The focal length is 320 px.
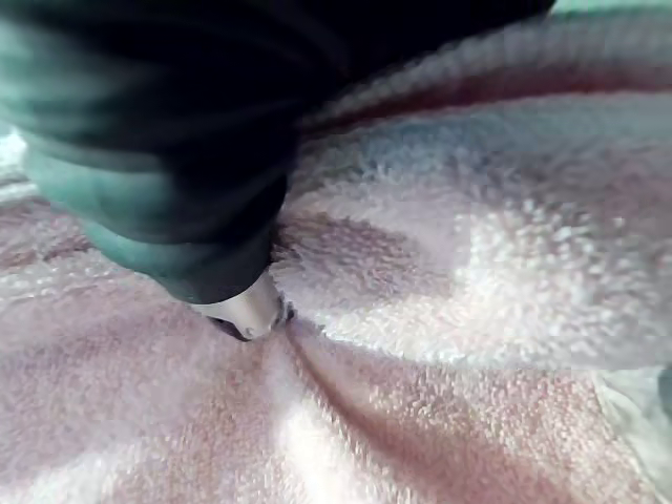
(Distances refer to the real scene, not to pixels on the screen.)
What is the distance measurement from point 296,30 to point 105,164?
35mm

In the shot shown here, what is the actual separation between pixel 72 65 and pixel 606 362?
0.430 feet

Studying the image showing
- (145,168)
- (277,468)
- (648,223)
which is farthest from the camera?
(277,468)

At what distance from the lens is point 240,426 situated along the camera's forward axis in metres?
0.10

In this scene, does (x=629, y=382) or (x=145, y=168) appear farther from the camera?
(x=629, y=382)

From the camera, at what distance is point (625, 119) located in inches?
2.52

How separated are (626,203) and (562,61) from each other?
35mm

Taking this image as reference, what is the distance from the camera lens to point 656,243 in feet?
0.24

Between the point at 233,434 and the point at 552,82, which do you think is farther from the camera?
the point at 233,434

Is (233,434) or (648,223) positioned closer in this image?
(648,223)

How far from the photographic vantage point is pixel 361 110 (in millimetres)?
71

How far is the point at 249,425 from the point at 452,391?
0.206ft

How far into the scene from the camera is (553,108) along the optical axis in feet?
0.22

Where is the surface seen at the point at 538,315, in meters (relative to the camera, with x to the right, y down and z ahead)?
(0.058, 0.015, 0.088)

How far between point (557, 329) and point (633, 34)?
6.9 cm

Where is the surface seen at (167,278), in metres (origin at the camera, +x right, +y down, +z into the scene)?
(-0.035, 0.003, 0.068)

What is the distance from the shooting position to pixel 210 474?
9.2 centimetres

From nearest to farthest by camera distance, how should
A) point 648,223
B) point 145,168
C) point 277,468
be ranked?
point 145,168 → point 648,223 → point 277,468

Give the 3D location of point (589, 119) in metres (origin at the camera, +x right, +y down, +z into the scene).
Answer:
(0.055, -0.030, 0.066)

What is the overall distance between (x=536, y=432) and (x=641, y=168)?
0.08m

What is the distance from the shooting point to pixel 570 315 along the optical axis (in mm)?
86

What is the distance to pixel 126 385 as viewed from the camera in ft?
0.32

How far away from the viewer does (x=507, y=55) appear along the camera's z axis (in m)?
0.06
